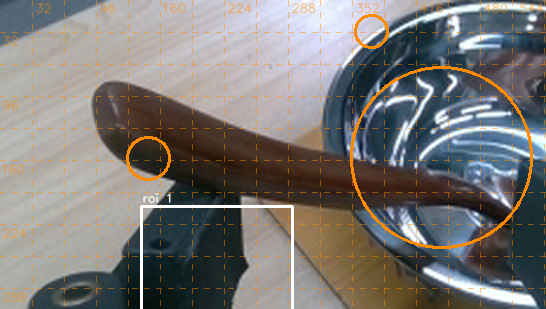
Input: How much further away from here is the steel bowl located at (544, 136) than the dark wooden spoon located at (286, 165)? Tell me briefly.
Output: Close to 10.9 centimetres.
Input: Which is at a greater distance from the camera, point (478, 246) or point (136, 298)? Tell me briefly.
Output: Point (478, 246) is the more distant one.
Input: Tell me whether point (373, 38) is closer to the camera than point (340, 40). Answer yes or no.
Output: yes
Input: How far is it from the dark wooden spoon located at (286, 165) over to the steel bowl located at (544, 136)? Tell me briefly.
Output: Close to 15.6 centimetres.
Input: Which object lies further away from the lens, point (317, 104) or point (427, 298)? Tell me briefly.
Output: It's point (317, 104).
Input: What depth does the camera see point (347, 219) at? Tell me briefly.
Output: Estimated at 20.3 centimetres.
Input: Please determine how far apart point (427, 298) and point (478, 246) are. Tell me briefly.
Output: I'd say 2.9 centimetres.
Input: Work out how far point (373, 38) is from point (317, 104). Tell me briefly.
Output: About 5.8 centimetres, straight-line.
